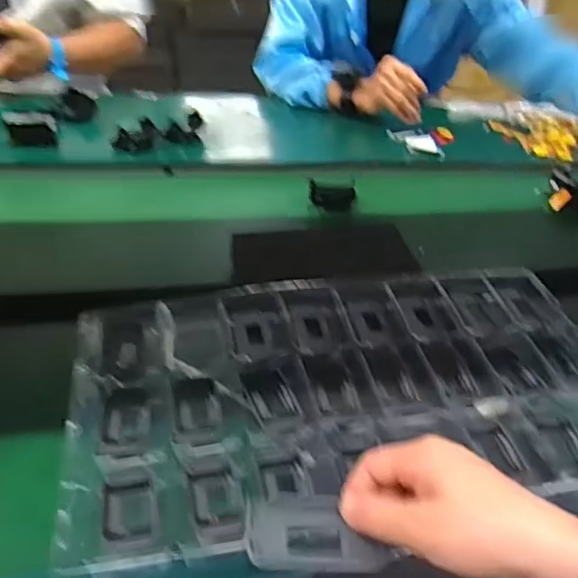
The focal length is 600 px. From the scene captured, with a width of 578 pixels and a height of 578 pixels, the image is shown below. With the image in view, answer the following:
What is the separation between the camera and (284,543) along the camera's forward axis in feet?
1.04

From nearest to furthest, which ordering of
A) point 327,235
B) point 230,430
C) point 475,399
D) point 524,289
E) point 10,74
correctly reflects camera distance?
1. point 230,430
2. point 475,399
3. point 524,289
4. point 327,235
5. point 10,74

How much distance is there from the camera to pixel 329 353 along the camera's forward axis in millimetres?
590

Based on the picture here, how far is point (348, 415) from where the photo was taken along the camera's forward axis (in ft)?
1.72

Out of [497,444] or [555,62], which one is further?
[555,62]

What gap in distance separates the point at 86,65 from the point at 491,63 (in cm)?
86.3

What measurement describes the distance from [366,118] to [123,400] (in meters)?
0.91

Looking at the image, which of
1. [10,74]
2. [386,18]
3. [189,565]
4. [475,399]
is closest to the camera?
[189,565]

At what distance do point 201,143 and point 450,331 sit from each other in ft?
2.04

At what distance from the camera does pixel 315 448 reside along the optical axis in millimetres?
496

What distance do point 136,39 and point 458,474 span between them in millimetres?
1288

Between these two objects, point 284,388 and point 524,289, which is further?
point 524,289

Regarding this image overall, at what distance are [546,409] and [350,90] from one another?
818 mm

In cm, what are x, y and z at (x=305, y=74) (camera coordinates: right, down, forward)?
(3.6, -43.1, 124.7)

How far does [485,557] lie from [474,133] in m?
1.10

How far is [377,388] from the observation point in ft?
1.81

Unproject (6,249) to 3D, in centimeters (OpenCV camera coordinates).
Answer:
(-50.8, -6.8, 112.8)

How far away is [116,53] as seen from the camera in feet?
4.39

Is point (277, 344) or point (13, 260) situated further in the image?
point (13, 260)

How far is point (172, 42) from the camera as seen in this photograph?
8.612 feet

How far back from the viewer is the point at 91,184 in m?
1.15

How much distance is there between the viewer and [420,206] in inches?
45.73

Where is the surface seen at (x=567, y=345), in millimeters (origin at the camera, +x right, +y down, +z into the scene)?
(305, 61, 635)
